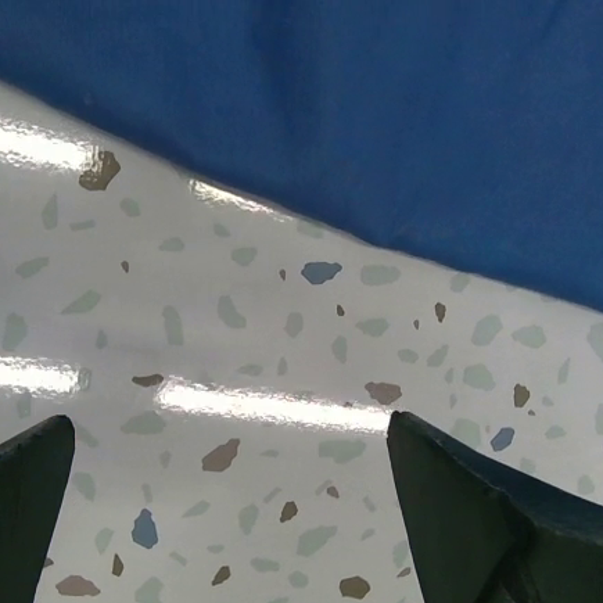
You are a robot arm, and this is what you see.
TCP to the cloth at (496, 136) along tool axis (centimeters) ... 15.1
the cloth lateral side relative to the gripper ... right
